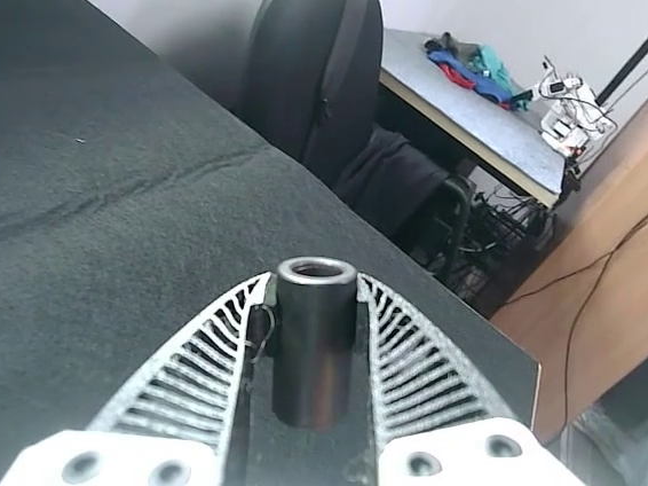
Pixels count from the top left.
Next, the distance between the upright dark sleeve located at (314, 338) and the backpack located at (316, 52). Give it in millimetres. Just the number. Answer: 532
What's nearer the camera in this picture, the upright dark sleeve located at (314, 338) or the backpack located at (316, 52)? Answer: upright dark sleeve
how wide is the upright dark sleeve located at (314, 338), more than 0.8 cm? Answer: Yes.
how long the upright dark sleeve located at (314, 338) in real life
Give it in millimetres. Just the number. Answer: 40
